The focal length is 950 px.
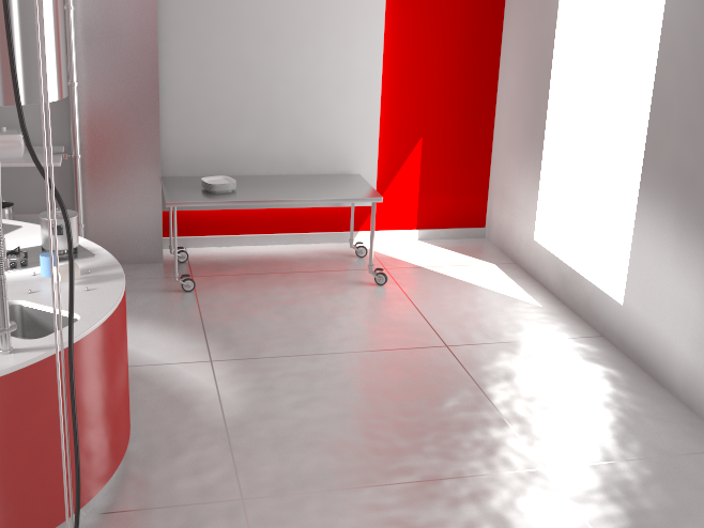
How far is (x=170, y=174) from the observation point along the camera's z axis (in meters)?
7.24

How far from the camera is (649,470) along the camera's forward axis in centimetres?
474

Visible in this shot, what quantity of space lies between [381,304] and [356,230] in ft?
4.74

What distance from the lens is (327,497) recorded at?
14.5 ft

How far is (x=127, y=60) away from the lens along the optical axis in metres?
6.83

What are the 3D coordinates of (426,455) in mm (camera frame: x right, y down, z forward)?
(376, 969, 4799)

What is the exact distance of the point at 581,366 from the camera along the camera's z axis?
589 centimetres

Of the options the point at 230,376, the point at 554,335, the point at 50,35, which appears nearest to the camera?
the point at 50,35

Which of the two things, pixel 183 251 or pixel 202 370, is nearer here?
pixel 202 370

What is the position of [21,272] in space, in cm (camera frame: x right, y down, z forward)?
(-157, 4, 456)

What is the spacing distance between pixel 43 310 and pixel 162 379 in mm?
1418

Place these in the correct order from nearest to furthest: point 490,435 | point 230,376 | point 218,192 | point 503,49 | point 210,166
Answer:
point 490,435 < point 230,376 < point 218,192 < point 210,166 < point 503,49

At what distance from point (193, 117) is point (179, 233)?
106 centimetres

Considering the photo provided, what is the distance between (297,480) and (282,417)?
63 centimetres

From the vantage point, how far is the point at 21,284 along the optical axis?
173 inches

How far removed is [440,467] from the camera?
4.70m

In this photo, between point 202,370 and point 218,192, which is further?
point 218,192

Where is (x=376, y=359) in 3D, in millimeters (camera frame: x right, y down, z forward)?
(149, 590, 5863)

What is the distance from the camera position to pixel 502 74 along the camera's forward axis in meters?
7.83

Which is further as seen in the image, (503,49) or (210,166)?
(503,49)

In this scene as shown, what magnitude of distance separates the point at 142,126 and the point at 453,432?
3.44 meters

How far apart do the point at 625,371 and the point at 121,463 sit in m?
3.07

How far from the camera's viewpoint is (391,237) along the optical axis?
815 cm
